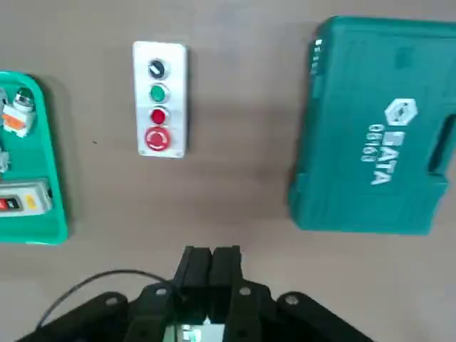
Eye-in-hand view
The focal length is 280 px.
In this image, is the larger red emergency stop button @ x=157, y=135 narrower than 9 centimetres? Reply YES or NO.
YES
